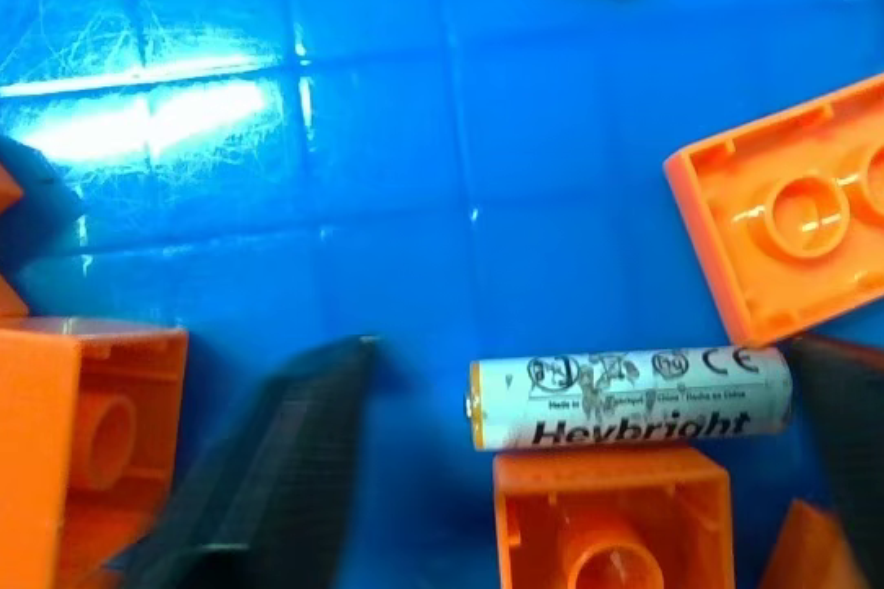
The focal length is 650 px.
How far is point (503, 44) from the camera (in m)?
0.106
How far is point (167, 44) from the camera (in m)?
0.105
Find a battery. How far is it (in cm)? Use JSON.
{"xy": [556, 402], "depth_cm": 9.8}
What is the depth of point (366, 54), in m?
0.106
